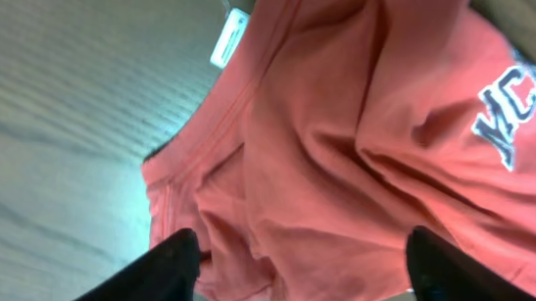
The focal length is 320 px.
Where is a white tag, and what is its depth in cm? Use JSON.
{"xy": [236, 23], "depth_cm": 17.8}
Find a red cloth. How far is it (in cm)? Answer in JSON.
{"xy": [375, 126], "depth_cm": 19.0}
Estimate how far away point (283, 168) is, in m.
0.192
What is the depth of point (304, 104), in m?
0.186
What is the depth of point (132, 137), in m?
0.188
